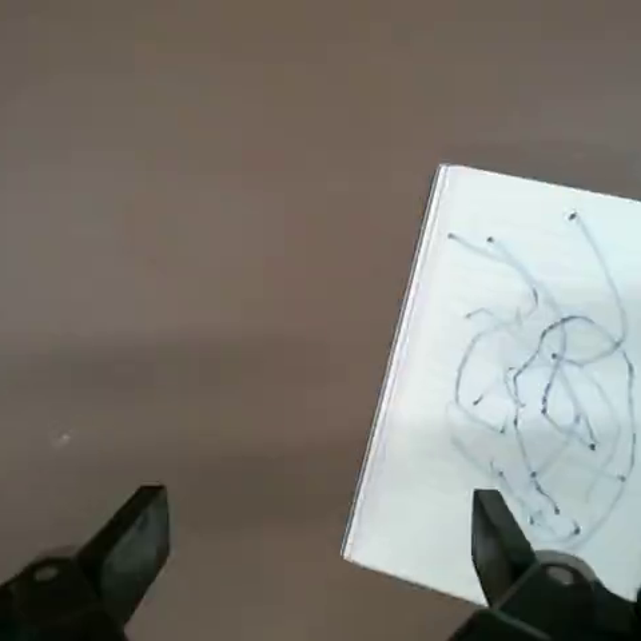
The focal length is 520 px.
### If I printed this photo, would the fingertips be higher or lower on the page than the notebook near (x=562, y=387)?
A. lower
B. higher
A.

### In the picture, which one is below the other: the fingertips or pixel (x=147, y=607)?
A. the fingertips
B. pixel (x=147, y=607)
B.

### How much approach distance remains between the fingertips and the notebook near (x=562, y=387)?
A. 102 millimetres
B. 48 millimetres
A.

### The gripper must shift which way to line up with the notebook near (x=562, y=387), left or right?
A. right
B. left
A.

